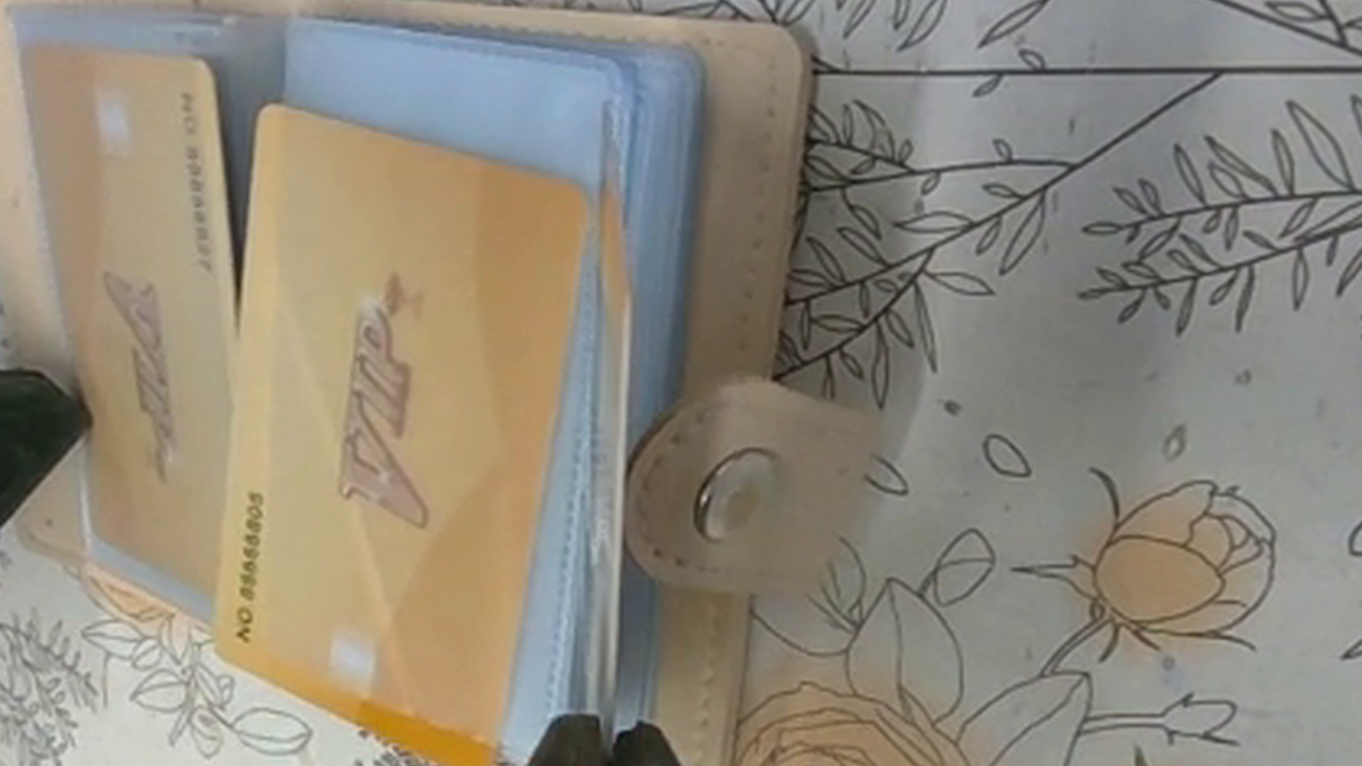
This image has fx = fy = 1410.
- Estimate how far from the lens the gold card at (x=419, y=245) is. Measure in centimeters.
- roughly 18.4 cm
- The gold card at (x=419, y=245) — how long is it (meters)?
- roughly 0.083 m
